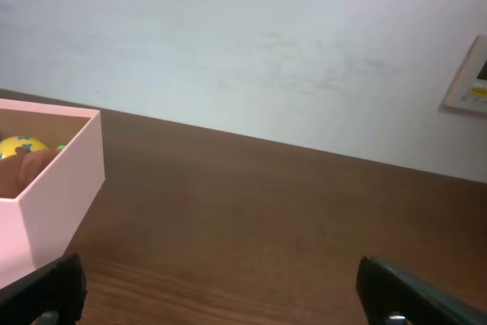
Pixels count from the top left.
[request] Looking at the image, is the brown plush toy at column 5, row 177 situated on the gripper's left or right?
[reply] Left
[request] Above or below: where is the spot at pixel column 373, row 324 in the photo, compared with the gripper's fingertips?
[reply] Below
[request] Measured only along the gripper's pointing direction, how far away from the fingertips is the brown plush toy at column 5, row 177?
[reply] 7 inches
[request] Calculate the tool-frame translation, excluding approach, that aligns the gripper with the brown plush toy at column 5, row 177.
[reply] 8 inches to the left, 2 inches down
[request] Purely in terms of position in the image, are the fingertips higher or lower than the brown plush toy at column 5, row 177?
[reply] Lower
